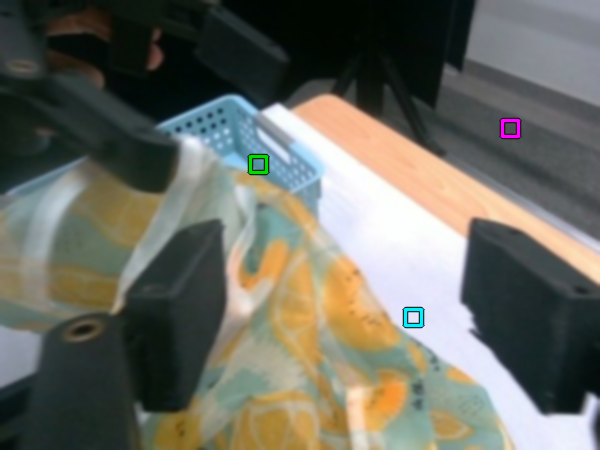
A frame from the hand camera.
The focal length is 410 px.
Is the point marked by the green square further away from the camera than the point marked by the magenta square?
no
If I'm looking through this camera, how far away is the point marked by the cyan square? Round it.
37 centimetres
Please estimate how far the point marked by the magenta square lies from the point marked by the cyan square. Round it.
142 centimetres
